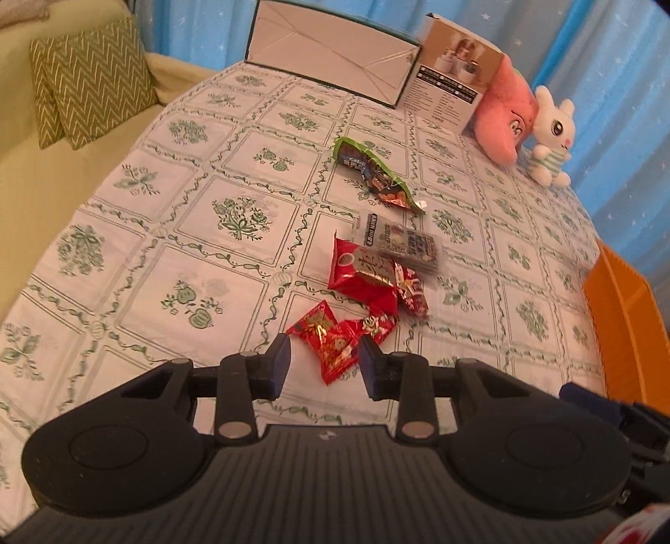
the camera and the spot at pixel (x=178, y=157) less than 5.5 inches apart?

no

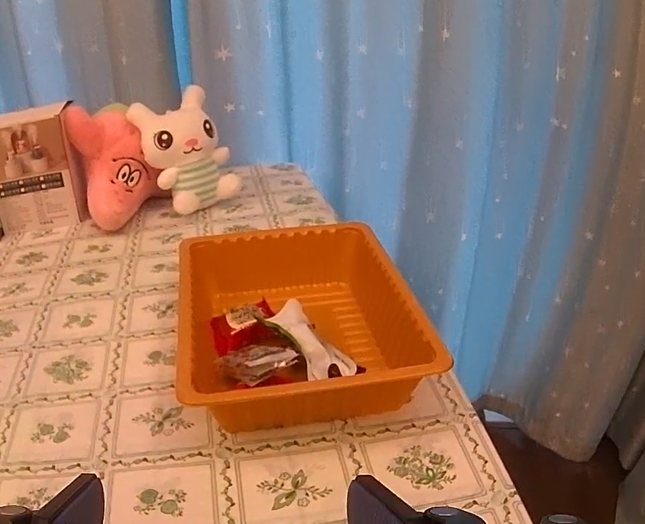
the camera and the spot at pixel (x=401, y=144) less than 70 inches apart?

yes

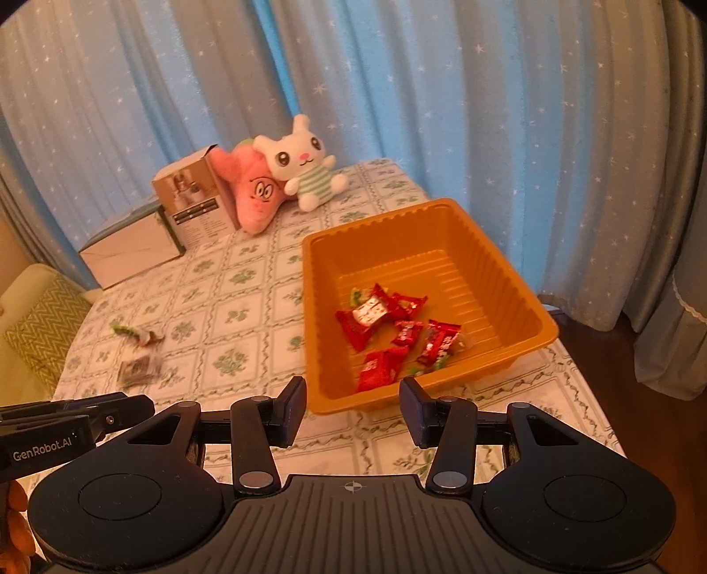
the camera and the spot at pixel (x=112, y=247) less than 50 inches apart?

yes

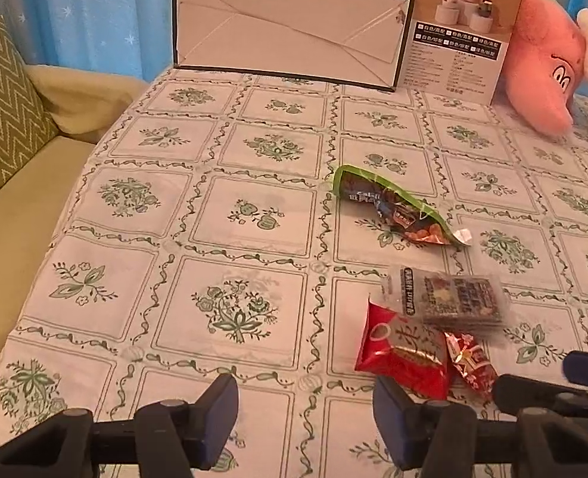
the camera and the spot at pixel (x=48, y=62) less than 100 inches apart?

yes

